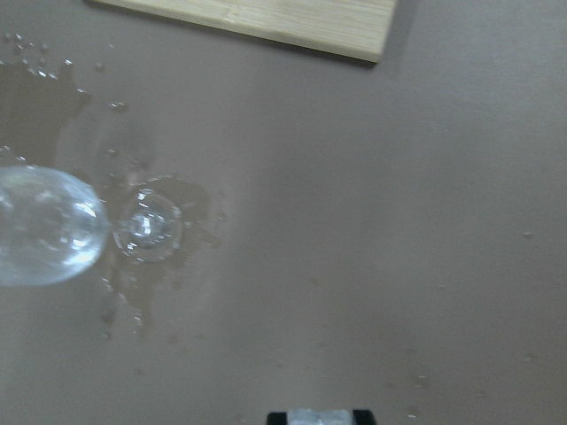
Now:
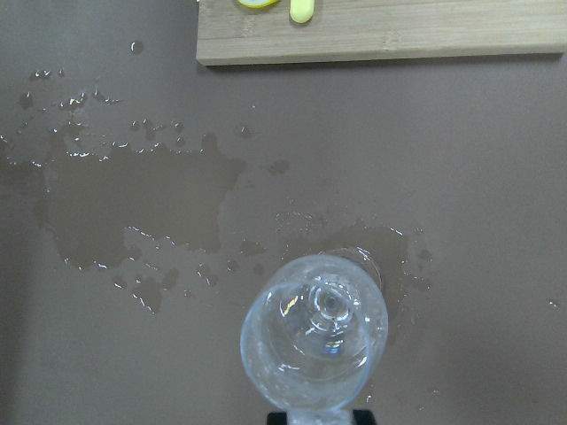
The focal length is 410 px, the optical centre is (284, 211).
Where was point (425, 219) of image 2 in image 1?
[229, 183]
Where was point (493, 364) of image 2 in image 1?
[251, 321]
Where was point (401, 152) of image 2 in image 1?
[224, 119]
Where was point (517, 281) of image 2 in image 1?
[288, 254]
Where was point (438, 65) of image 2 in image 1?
[274, 47]
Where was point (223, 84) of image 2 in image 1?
[91, 20]
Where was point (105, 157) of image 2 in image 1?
out of view
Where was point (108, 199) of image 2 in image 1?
out of view
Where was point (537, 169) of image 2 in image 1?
[328, 160]
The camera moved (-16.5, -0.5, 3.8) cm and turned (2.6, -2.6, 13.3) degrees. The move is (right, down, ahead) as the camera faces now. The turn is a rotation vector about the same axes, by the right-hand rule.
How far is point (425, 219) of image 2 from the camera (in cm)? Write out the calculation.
Match in image 1: (229, 183)
Lens distortion: small
Corrected for the turn = (229, 183) rotated by (-2.6, 2.6, -13.3) degrees = (245, 213)
Parallax in x = 245 - 425 = -180 px
Pixels from centre = 245 - 284 = -39 px
Depth = (focal length * move right - pixels from centre * move ahead) / parallax = (410 * (-16.5) - (-39) * 3.8) / (-180) = (-6765 - (-148.2)) / (-180) = -6616.8 / (-180) = 36.8 cm
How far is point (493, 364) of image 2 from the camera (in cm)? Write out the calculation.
Match in image 1: (251, 321)
Lens distortion: small
Corrected for the turn = (251, 321) rotated by (-2.6, 2.6, -13.3) degrees = (298, 343)
Parallax in x = 298 - 493 = -195 px
Pixels from centre = 298 - 284 = 14 px
Depth = (focal length * move right - pixels from centre * move ahead) / parallax = (410 * (-16.5) - 14 * 3.8) / (-195) = (-6765 - 53.2) / (-195) = -6818.2 / (-195) = 35.0 cm
